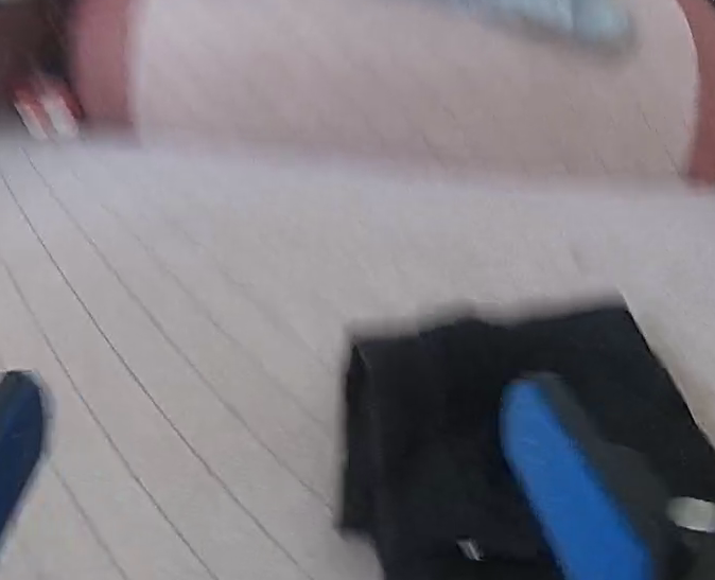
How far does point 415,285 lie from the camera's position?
1.546 feet

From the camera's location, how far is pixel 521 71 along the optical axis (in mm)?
641

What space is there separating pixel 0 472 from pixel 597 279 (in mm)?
479

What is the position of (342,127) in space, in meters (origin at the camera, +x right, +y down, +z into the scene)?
(-0.015, -0.168, 0.666)

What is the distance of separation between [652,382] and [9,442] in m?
0.320

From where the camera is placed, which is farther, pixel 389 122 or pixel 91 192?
pixel 389 122

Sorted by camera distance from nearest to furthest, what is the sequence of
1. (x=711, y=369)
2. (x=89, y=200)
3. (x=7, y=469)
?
(x=7, y=469)
(x=711, y=369)
(x=89, y=200)

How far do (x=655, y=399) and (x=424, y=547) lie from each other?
0.146 metres

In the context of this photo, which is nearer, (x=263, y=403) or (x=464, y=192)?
(x=263, y=403)

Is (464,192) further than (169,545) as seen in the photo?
Yes

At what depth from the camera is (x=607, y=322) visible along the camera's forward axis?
1.199 feet

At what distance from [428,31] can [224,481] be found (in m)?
0.501

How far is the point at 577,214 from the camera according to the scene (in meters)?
0.594

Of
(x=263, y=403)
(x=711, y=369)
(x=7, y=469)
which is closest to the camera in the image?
(x=7, y=469)

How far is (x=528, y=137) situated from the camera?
67.0 centimetres

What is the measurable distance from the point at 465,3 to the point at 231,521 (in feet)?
1.782

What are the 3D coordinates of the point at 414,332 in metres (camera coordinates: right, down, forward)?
(0.028, 0.021, 0.326)

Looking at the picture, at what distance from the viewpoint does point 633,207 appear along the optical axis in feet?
2.030

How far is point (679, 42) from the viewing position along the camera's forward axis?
0.653m

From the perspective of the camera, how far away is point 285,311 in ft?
1.412

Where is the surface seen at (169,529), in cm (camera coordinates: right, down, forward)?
(-8.3, 11.3, 27.9)

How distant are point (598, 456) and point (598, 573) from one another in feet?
0.059

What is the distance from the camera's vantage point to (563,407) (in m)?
0.105
